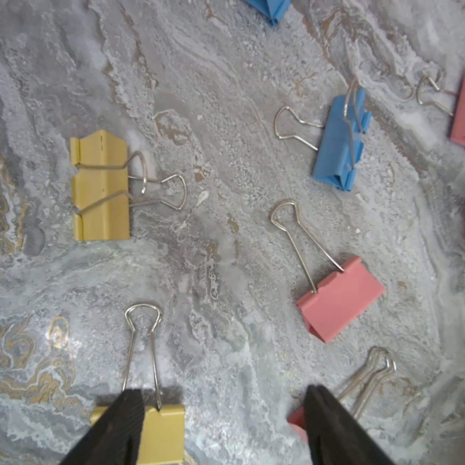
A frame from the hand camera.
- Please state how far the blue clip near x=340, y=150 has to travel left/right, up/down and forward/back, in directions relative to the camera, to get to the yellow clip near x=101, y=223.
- left 127 mm, down 42 mm, back 27 mm
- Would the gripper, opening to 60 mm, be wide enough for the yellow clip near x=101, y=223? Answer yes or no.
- yes
